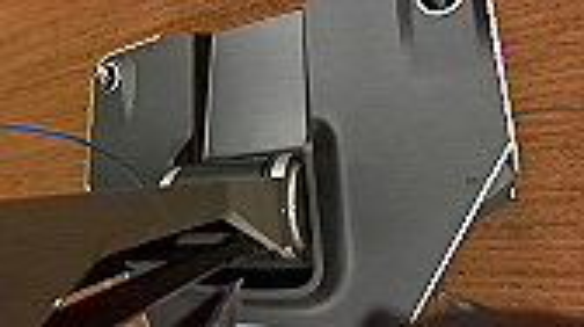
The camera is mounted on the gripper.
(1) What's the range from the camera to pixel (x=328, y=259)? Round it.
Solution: 0.39 m
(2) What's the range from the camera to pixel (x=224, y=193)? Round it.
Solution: 0.24 m
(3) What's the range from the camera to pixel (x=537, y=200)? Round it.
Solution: 0.54 m
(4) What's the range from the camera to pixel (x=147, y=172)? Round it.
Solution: 0.51 m
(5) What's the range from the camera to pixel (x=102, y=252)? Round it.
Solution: 0.14 m
